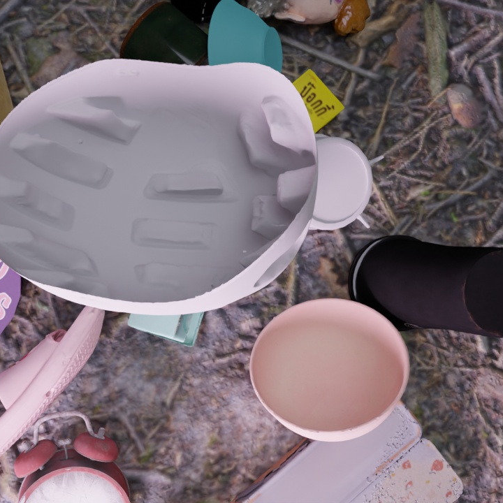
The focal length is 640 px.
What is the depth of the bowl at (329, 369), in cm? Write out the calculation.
Edges: (249, 369), (409, 369)
True span ≈ 16.2 cm
Span in the image = 409 − 249 = 160 px
Depth = focal length × true span ÷ span in the image = 640 × 16.2 ÷ 160 = 64.8 cm
